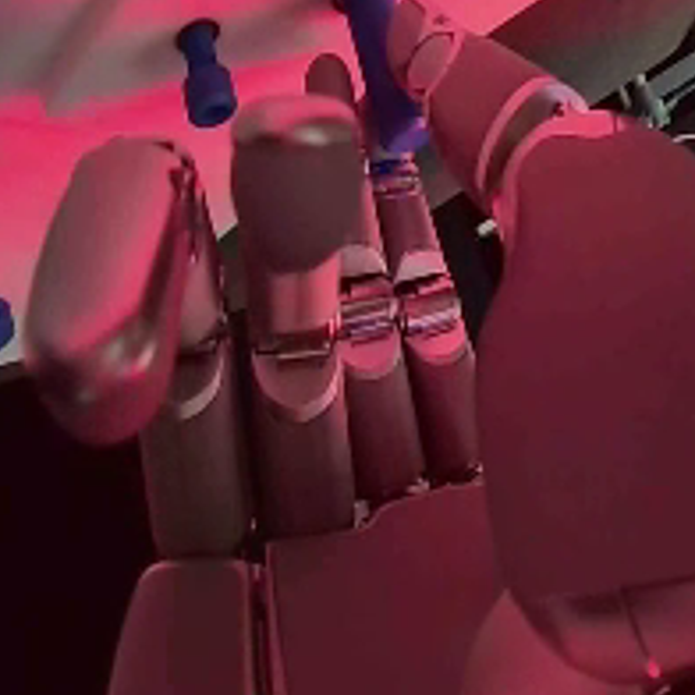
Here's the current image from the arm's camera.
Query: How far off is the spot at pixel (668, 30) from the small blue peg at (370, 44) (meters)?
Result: 0.420 metres
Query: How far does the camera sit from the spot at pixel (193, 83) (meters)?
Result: 0.113 metres
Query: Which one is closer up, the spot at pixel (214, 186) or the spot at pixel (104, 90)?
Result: the spot at pixel (104, 90)
